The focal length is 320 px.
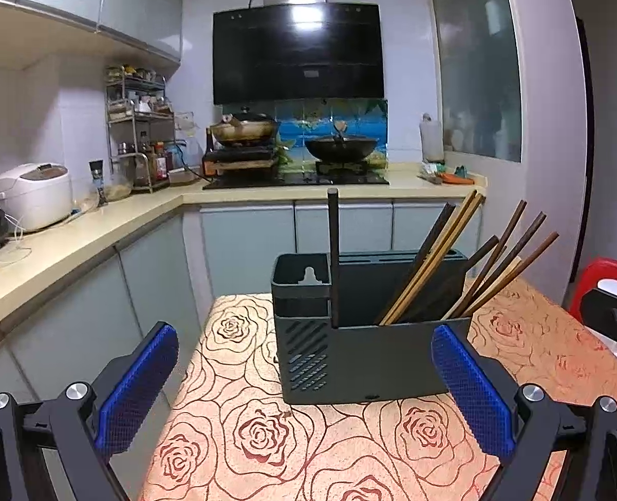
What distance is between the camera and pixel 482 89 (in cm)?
102.2

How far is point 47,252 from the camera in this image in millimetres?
551

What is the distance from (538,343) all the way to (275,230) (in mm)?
954

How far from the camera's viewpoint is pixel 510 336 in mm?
421

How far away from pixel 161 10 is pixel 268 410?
1.711 meters

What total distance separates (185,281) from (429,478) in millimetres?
1153

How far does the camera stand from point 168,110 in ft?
4.576

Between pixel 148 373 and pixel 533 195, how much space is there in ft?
3.599

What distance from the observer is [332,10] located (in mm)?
1232

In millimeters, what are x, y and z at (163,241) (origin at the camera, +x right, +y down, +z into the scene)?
(-499, -30, 1015)

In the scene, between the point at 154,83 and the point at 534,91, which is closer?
the point at 534,91

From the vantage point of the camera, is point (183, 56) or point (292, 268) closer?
point (292, 268)

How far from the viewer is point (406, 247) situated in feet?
3.903

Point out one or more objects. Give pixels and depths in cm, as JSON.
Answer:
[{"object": "rose-patterned table", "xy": [251, 452], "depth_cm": 27.8}, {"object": "dark holder", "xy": [370, 333], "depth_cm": 30.3}]

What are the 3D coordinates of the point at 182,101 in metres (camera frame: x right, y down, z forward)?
(-0.697, -0.817, 1.513)

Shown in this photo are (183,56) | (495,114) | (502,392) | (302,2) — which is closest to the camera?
(502,392)

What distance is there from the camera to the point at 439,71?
4.620 feet

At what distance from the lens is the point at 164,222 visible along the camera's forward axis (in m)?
1.023
